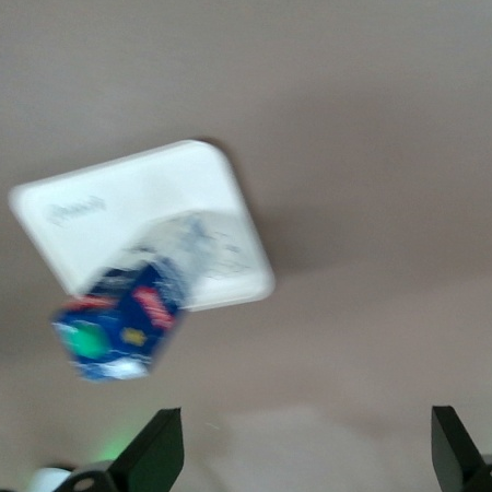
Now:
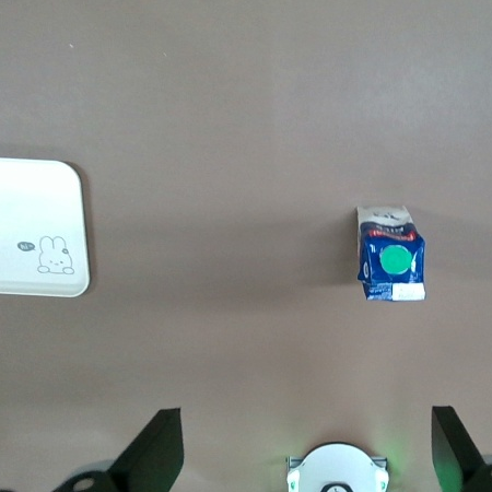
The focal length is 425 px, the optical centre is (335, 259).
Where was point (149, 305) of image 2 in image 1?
[350, 289]
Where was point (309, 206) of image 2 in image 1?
out of view
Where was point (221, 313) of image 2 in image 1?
[444, 278]
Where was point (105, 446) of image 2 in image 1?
[335, 438]
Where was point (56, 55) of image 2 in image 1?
out of view
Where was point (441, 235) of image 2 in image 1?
out of view
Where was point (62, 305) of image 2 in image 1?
[251, 310]
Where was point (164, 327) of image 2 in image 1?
[374, 309]
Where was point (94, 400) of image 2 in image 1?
[312, 398]
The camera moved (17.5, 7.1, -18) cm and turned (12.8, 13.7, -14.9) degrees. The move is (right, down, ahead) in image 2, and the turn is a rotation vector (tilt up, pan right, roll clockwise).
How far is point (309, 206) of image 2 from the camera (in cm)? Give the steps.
In image 1: out of view, so can't triangulate
Depth by eye ≈ 66.1 cm
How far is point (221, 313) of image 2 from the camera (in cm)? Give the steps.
In image 1: (444, 278)
Lens distortion: small
Corrected for the turn = (444, 278) rotated by (-12.8, -13.7, 14.9) degrees = (322, 388)
Parallax in x = 322 − 221 = 101 px
Pixels from centre = 322 − 335 = -13 px
Depth = (focal length × move right − pixels from centre × move ahead) / parallax = (425 × 17.5 − (-13) × (-18)) / 101 = (7437.5 − 234) / 101 = 7203.5 / 101 = 71.3 cm
